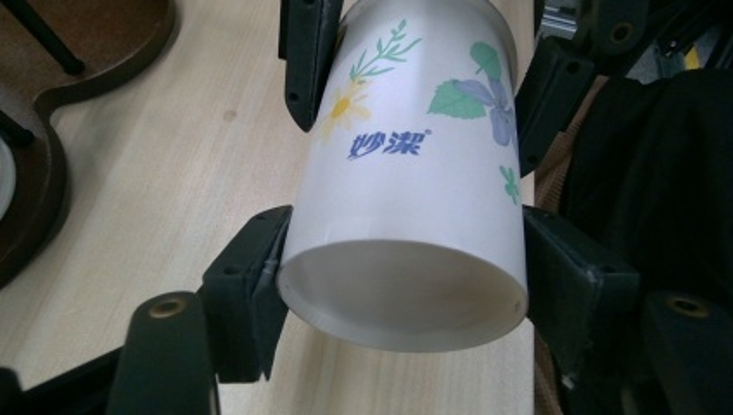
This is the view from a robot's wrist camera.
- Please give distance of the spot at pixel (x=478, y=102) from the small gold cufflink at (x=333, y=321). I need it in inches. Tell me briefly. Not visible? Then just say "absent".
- absent
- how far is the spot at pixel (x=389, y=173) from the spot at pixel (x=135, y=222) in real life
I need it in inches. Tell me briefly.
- It comes to 5.2 inches.
